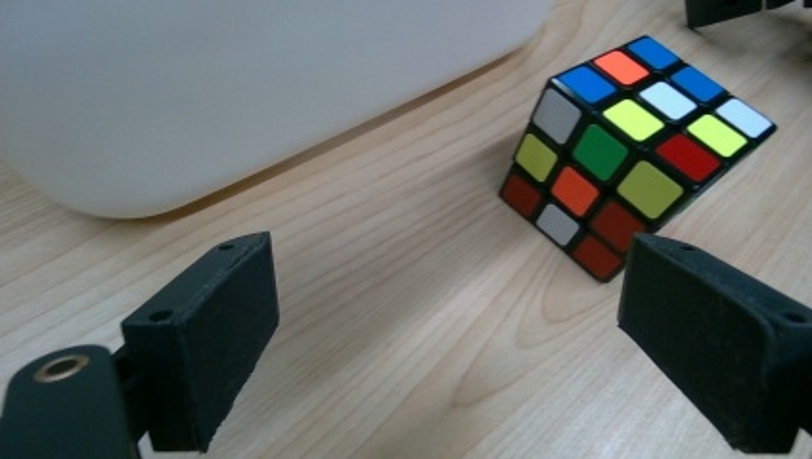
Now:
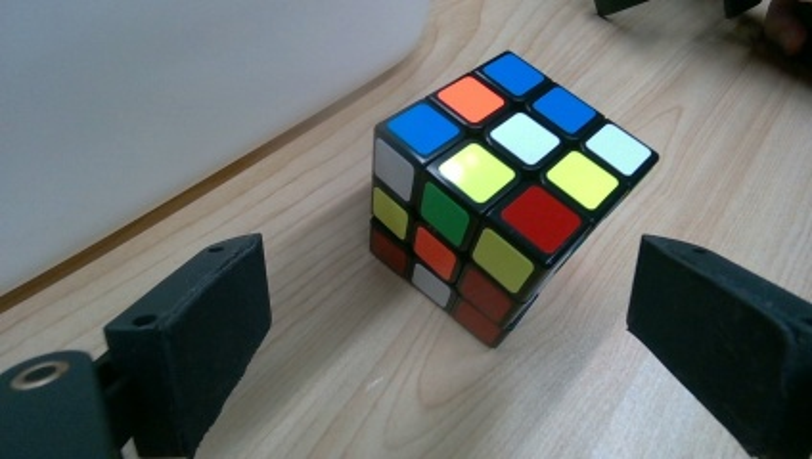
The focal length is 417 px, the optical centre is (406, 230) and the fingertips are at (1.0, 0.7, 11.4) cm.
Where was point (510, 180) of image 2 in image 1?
[660, 128]
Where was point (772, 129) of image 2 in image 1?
out of view
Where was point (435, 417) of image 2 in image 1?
[557, 330]
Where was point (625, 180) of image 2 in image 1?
[751, 141]
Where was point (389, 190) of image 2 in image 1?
[544, 135]
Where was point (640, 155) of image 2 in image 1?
[762, 125]
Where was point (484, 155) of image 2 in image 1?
[636, 108]
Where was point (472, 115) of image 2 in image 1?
[624, 79]
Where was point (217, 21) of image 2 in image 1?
out of view
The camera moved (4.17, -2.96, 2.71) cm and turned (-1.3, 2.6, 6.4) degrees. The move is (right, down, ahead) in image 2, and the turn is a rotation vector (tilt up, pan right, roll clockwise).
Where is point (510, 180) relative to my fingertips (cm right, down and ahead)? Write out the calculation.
In image 1: (660, 128)
Lens distortion: small
Corrected for the turn = (660, 128) rotated by (1.3, -2.6, -6.4) degrees = (623, 94)
Disparity in x = 623 - 510 = 113 px
Pixels from centre = 623 - 406 = 217 px
Depth = (focal length × move right - pixels from centre × move ahead) / disparity = (417 × 4.17 - 217 × 2.71) / 113 = (1738.89 - 588.07) / 113 = 1150.82 / 113 = 10.2 cm
Right of the camera = (x - centre x) × depth / focal length = (510 - 406) × 10.2 / 417 = 2.5 cm
Down from the camera = (y - centre y) × depth / focal length = (180 - 230) × 10.2 / 417 = -1.2 cm
From the fingertips = (right, down, depth) - fingertips = (2.5, -1.2, 10.2) - (1.0, 0.7, 11.4) = (1.5, -1.9, -1.2) cm
Would closing now pinch that exact spot? no
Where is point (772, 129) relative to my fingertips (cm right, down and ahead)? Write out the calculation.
In image 1: out of view, so can't triangulate
Depth by eye ≈ 21.6 cm
Right of the camera ≈ 19.2 cm
Down from the camera ≈ -5.3 cm
From the fingertips = (right, down, depth) - fingertips = (19.2, -5.3, 21.6) - (1.0, 0.7, 11.4) = (18.2, -6.0, 10.2) cm
Would closing now pinch that exact spot? no
